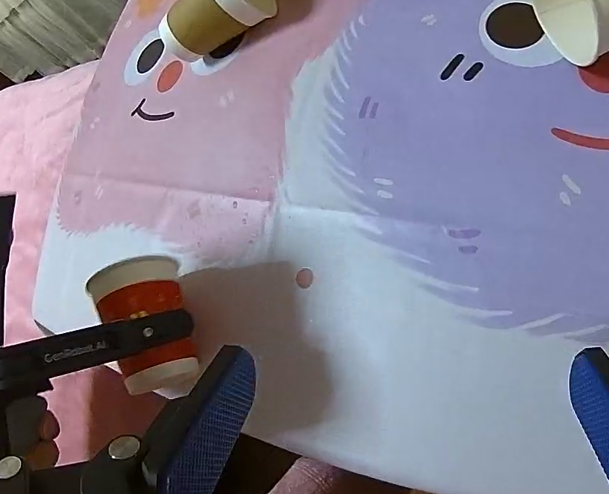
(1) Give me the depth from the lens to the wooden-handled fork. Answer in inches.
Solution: not in this picture
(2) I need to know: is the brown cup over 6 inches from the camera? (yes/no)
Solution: yes
